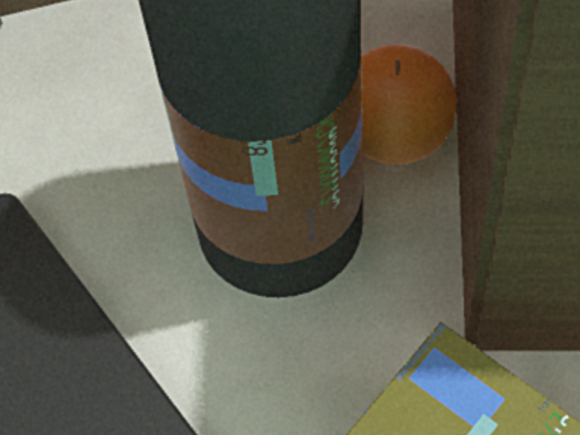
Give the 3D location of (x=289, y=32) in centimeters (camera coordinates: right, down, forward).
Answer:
(0.0, -6.8, 48.5)

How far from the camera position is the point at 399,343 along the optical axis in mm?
667

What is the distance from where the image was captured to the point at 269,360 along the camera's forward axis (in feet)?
2.189

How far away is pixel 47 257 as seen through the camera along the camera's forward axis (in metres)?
0.687

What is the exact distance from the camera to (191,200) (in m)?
0.637

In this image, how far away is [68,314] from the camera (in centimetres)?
67.2

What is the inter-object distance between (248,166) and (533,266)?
132 mm

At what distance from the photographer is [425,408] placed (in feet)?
1.878

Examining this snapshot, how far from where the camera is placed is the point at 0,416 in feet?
2.128

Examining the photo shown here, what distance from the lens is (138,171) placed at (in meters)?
0.723

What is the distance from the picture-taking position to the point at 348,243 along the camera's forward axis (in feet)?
2.198

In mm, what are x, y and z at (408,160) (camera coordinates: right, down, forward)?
(62, -30, 691)

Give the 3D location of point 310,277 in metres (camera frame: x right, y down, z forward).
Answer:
(0.010, 0.030, 0.669)
